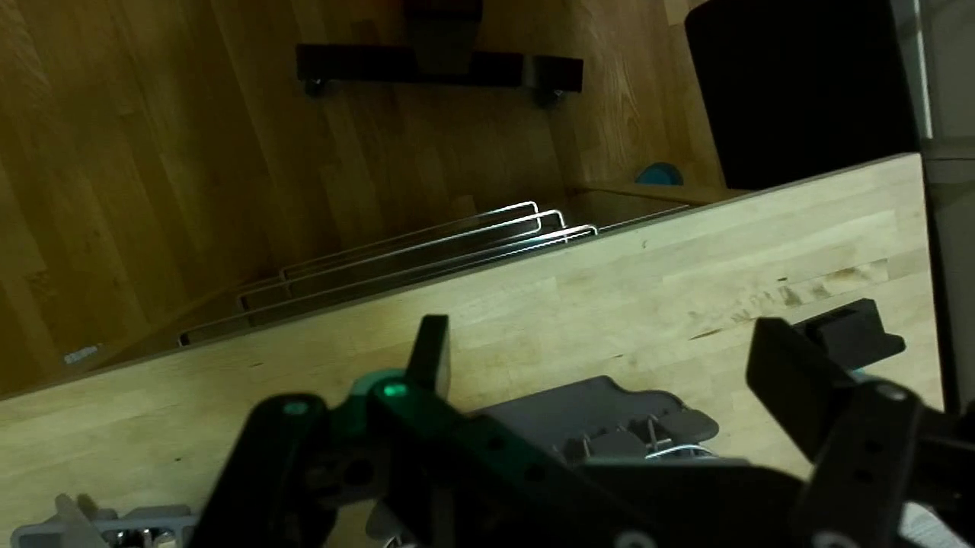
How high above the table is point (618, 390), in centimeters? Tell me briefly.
Its height is 1.8 centimetres.

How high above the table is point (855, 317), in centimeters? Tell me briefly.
Its height is 2.6 centimetres.

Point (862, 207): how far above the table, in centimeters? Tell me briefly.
Its height is 0.0 centimetres.

